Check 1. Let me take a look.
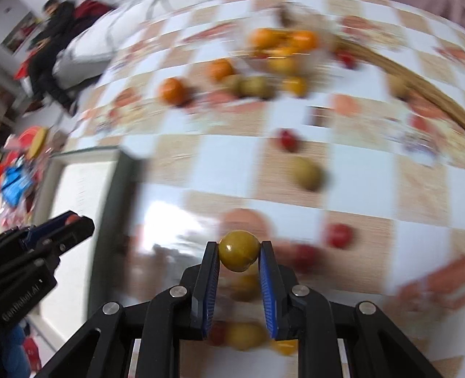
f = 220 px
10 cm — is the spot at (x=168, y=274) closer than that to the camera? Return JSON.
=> {"answer": false}
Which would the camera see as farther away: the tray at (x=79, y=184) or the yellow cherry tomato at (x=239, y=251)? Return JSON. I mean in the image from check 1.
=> {"answer": "tray"}
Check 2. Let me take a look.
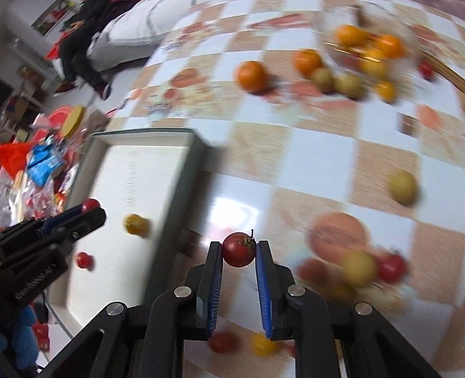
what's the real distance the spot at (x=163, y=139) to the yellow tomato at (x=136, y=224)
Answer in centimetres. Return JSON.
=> {"answer_cm": 10.3}
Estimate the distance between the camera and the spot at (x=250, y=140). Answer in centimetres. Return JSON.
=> {"answer_cm": 22.4}
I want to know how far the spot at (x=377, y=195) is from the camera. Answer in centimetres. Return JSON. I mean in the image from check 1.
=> {"answer_cm": 16.3}
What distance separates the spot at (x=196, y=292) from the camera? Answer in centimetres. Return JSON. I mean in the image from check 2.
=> {"answer_cm": 7.6}
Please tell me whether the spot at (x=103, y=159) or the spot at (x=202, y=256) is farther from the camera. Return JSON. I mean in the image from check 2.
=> {"answer": "spot at (x=103, y=159)"}
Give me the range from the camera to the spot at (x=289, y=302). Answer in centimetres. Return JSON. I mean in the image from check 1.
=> {"answer_cm": 7.0}
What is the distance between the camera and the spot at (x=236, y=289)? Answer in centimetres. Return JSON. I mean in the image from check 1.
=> {"answer_cm": 15.8}
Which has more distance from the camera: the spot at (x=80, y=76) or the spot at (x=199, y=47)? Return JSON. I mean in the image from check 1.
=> {"answer": "spot at (x=80, y=76)"}
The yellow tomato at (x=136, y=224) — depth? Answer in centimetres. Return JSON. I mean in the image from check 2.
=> {"answer_cm": 21.8}
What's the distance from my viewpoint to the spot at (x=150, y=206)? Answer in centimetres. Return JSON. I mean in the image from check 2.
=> {"answer_cm": 23.9}
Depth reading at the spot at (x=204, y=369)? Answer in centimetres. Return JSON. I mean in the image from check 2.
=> {"answer_cm": 16.1}
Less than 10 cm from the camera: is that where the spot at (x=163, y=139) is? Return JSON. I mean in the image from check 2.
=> {"answer": false}
